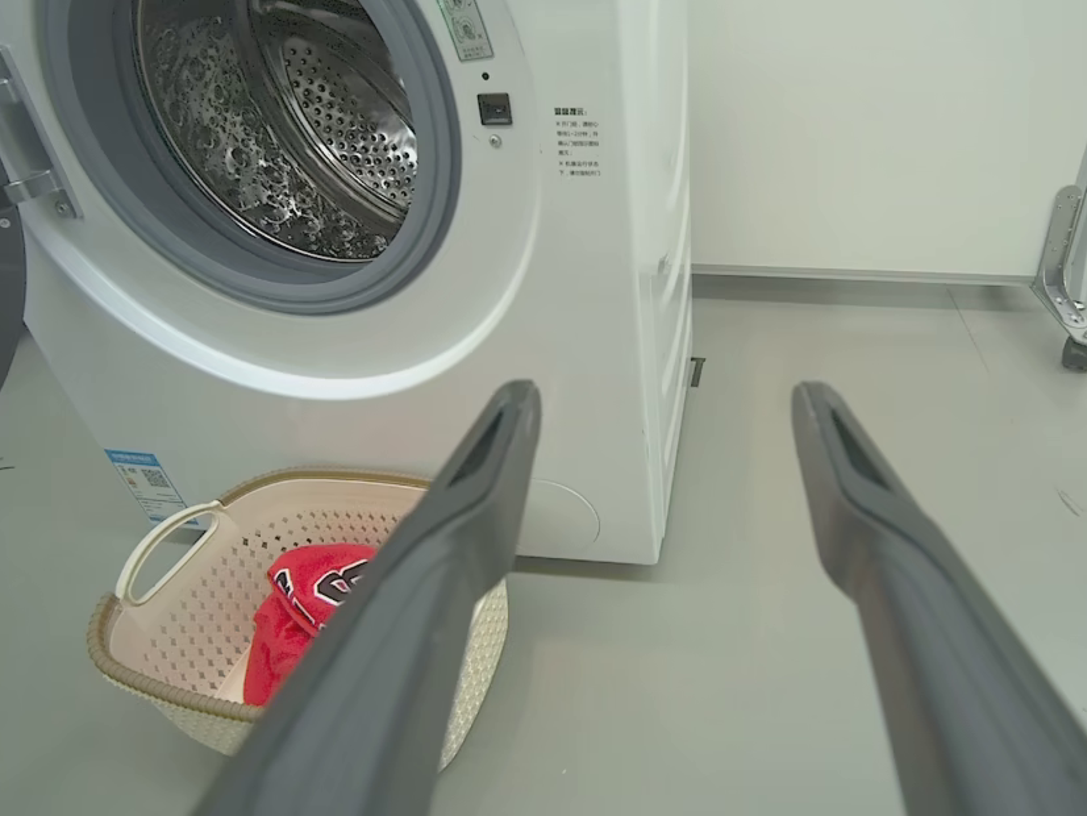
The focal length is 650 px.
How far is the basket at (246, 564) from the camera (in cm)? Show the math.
Actual size ≈ 21.7 cm
Edge pixels: (149, 700), (315, 471)
Size in the image = √((315 − 149)² + (700 − 471)²) = 283 px
Distance from the camera = focal length × actual size / size in the image = 650 × 21.7 / 283 = 49.8 cm
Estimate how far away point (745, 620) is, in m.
0.610
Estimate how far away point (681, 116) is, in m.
0.738
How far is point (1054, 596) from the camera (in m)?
0.612
